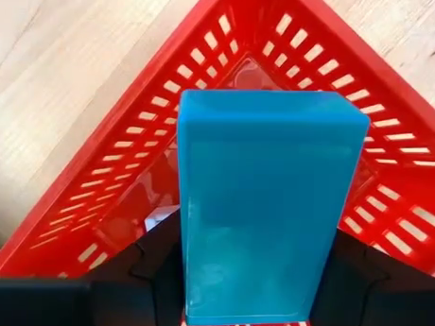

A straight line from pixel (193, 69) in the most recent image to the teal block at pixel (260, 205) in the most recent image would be 6.7 centimeters long.
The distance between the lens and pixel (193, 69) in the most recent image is 11.2 centimeters.
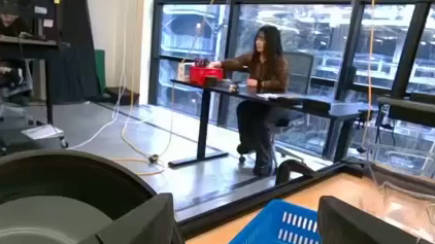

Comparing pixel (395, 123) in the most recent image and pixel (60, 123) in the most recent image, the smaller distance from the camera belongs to pixel (395, 123) in the most recent image.
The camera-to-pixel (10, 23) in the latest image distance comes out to 291.4 centimeters.
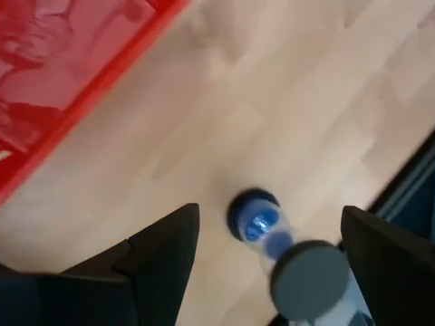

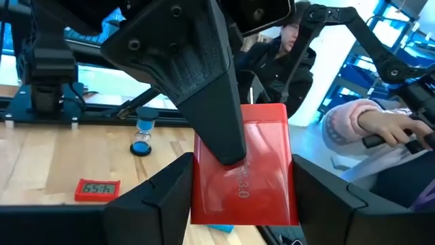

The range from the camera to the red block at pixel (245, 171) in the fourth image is 9.4 centimeters.
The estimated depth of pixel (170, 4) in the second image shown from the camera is 492.2 centimeters.
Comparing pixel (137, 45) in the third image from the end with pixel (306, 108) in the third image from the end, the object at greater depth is pixel (137, 45) in the third image from the end.
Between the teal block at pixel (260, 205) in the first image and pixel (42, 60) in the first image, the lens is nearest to the teal block at pixel (260, 205) in the first image.
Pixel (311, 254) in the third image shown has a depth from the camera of 14.7 centimeters.
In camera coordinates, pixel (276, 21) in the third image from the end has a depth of 398.2 centimeters.
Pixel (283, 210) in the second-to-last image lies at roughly 25.2 centimeters from the camera.
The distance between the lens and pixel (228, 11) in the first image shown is 9.9 centimeters.
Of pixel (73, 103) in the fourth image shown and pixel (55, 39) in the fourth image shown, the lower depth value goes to pixel (55, 39) in the fourth image shown.
